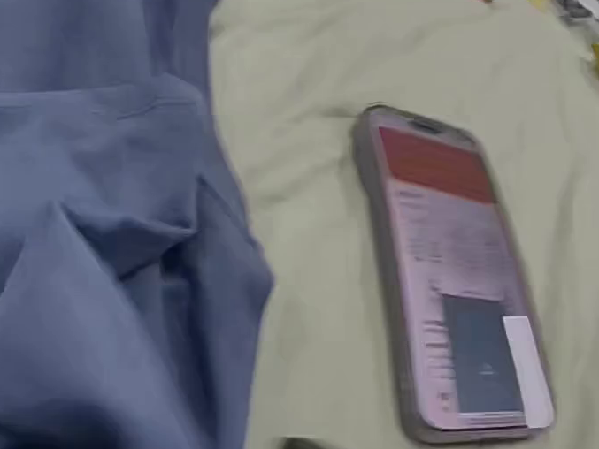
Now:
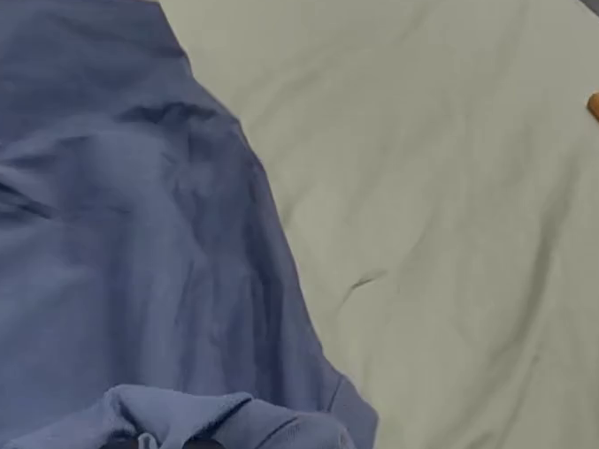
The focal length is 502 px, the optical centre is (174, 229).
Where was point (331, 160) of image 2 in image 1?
out of view
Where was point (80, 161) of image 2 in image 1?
out of view
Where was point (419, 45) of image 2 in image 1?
out of view
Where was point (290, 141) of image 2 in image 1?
out of view
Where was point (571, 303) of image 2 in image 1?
[390, 9]
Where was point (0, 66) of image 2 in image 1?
out of view
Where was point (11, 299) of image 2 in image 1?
out of view
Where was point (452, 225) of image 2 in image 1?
out of view
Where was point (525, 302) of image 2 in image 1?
out of view
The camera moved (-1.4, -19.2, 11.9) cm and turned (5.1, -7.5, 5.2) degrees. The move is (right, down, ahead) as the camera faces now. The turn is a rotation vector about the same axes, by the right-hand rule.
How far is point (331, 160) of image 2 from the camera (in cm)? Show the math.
Match in image 1: out of view, so can't triangulate
Depth ≈ 26.2 cm
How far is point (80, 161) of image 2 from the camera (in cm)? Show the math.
Match in image 1: out of view, so can't triangulate
Depth ≈ 23.4 cm
